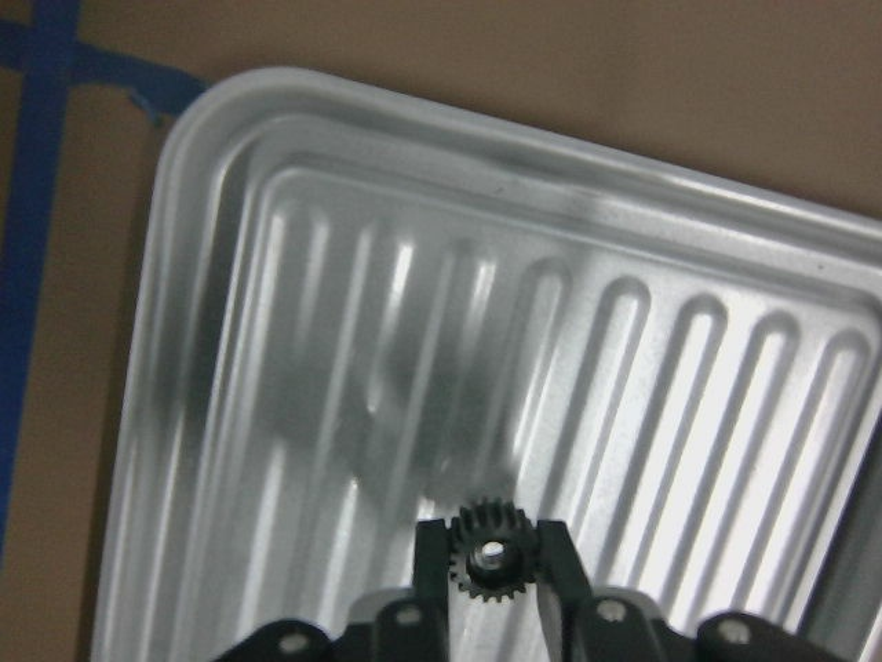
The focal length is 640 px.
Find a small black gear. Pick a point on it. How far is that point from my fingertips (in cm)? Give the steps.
Where the fingertips would meet: at (490, 561), depth ≈ 16.0 cm
Small black gear: at (491, 531), depth ≈ 14.3 cm
Forward = object depth − fingertip depth = 14.3 − 16.0 = -1.7 cm
Right of the fingertips ≈ -0.1 cm
Down from the fingertips ≈ -1.3 cm
Total distance = √(forward² + right² + down²) = √((-1.7)² + (-0.1)² + (-1.3)²) = 2.1 cm
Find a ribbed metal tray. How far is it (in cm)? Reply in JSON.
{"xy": [415, 309], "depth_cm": 15.7}
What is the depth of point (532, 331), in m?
0.16
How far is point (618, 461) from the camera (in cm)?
16.9
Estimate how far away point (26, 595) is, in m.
0.17
